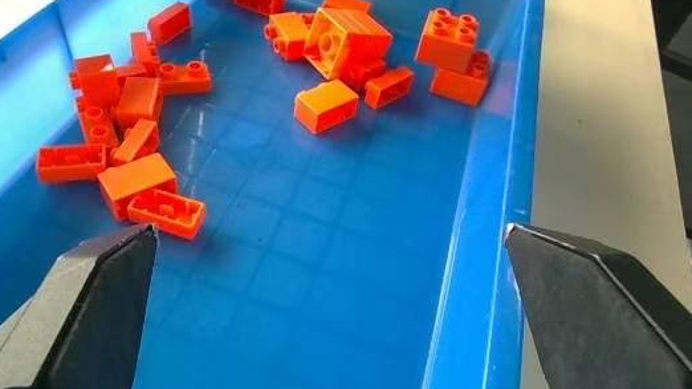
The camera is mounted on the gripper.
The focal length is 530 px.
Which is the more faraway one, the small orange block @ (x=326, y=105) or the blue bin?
small orange block
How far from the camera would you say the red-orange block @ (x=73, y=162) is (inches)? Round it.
9
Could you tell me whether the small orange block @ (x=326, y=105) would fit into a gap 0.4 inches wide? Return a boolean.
False
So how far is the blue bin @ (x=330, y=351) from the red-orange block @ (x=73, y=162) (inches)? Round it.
5
